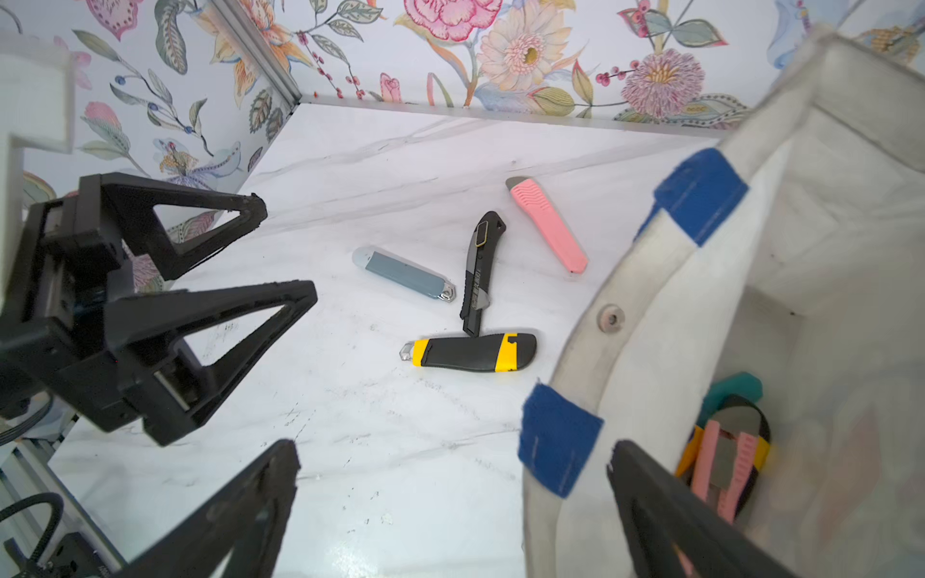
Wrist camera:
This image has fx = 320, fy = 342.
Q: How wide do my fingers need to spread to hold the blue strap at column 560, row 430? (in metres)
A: 0.034 m
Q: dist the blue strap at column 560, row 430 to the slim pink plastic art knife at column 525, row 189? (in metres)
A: 0.342 m
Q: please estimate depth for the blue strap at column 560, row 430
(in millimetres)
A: 145 mm
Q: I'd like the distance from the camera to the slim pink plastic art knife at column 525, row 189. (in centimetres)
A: 43.5 cm
